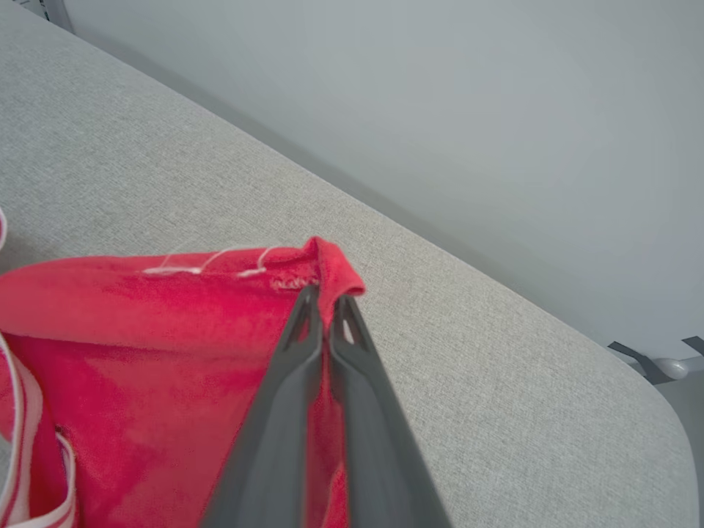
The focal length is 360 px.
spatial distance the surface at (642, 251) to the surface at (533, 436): 28.6cm
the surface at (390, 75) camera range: 40.7cm
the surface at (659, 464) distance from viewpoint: 30.8cm
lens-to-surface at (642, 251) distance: 43.1cm
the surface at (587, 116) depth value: 35.2cm
